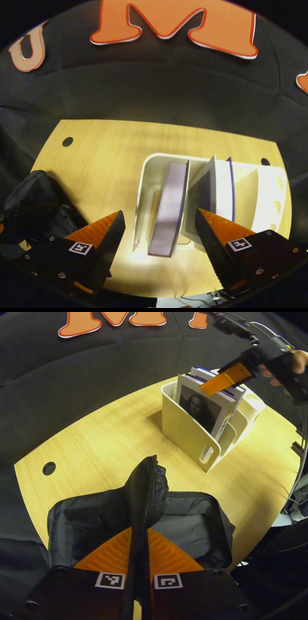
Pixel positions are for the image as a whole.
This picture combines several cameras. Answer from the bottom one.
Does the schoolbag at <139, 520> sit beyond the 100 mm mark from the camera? yes
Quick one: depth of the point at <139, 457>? 48.5 cm
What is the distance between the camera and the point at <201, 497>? 36.6 cm
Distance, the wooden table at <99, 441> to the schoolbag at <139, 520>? 44.6 cm
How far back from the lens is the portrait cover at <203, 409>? 35.3 cm
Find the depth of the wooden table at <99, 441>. 51.4 cm
